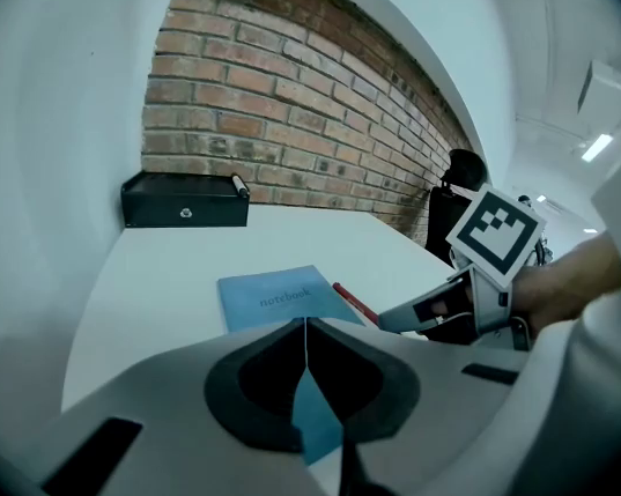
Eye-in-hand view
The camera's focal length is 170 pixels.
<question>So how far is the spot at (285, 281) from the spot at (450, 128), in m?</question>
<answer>1.318</answer>
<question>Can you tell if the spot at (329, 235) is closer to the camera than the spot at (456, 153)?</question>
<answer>yep</answer>
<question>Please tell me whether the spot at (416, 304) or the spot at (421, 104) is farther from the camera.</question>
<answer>spot at (421, 104)</answer>
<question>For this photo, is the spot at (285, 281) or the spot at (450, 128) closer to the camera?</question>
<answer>spot at (285, 281)</answer>
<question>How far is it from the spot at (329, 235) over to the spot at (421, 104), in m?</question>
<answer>0.789</answer>
